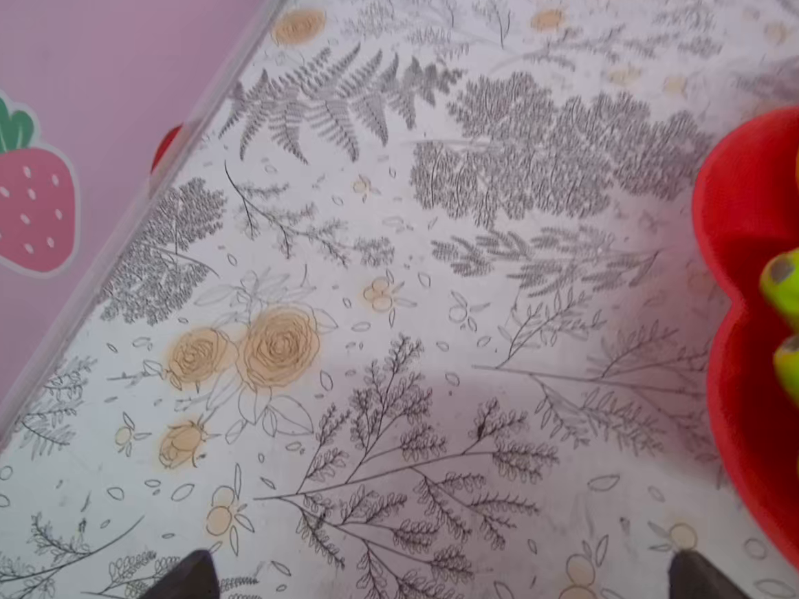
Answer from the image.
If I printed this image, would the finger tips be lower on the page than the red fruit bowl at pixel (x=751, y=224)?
yes

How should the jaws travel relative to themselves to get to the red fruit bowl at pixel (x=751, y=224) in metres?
0.114 m right / 0.038 m up / 0.101 m forward

